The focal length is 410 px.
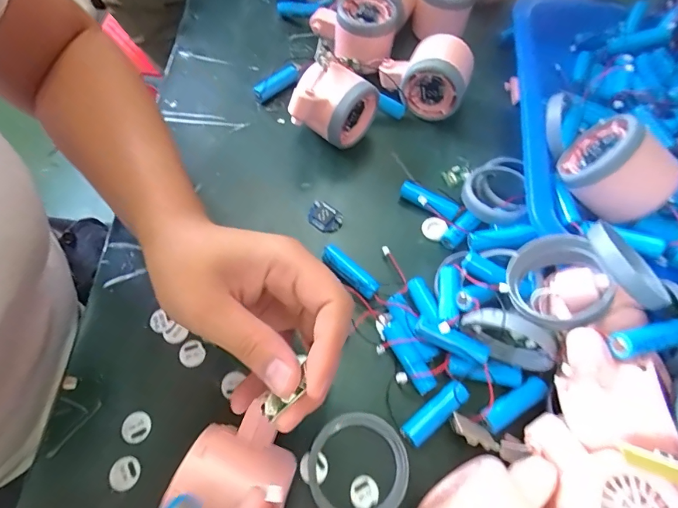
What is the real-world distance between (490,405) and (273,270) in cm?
17.1

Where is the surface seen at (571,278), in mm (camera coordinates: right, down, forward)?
(141, 15, 246)

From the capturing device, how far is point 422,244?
0.327 m

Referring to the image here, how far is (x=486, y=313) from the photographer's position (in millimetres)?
249

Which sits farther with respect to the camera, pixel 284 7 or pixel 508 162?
pixel 284 7

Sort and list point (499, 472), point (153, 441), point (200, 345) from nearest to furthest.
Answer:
point (499, 472) → point (153, 441) → point (200, 345)

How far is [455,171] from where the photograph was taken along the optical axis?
35.8 centimetres

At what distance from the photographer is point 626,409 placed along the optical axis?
0.716 ft

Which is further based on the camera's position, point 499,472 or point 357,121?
point 357,121

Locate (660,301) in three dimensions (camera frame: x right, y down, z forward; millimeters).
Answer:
(185, 27, 234)

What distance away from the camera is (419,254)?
324 millimetres

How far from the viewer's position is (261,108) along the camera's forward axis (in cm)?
38.5

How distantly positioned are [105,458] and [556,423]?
26.7cm

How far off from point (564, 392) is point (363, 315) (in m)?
0.132

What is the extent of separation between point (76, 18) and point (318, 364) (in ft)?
0.916

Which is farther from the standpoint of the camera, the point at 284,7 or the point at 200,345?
the point at 284,7

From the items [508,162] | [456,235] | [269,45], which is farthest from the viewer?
[269,45]

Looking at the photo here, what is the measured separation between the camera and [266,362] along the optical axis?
0.577 feet

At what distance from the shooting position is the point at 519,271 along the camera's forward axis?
28.5 centimetres

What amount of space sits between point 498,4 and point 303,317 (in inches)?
16.69

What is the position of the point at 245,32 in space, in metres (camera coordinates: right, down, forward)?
(-0.101, -0.238, 0.438)

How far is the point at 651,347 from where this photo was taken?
22.3cm

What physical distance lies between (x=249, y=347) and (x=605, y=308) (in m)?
0.197
